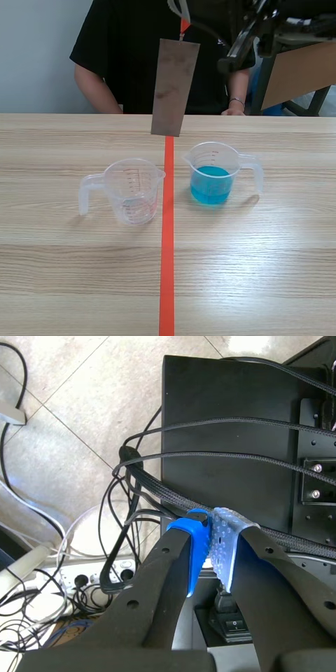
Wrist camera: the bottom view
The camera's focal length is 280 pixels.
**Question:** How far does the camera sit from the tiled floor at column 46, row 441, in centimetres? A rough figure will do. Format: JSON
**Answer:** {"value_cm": 78}

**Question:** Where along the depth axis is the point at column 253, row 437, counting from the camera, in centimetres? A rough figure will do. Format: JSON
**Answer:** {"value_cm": 32}

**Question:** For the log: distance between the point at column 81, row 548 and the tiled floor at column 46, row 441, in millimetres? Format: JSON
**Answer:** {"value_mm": 314}

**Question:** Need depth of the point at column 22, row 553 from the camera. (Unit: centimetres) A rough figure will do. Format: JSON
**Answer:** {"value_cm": 77}

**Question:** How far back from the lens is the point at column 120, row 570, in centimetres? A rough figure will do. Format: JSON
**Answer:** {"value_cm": 80}

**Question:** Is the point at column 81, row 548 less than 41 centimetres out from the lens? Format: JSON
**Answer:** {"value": false}

